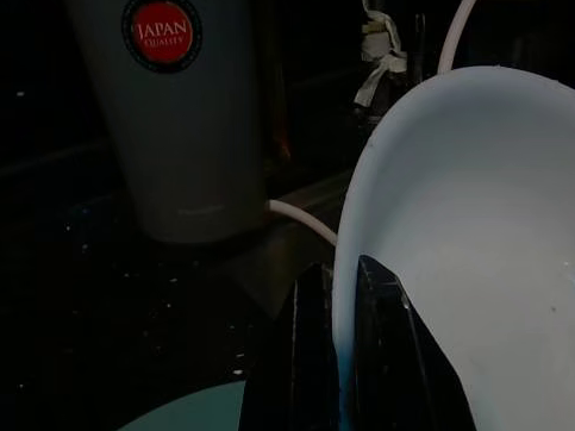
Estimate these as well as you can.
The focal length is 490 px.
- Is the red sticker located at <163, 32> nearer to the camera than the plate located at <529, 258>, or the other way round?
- the plate
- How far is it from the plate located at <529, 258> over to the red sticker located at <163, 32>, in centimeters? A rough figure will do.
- 24 centimeters
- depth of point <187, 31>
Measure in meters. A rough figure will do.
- 0.30 meters
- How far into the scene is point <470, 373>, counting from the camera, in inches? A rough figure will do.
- 5 inches
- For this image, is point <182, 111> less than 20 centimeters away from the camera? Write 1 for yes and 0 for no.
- 0
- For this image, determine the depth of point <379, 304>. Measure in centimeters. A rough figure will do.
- 8 centimeters
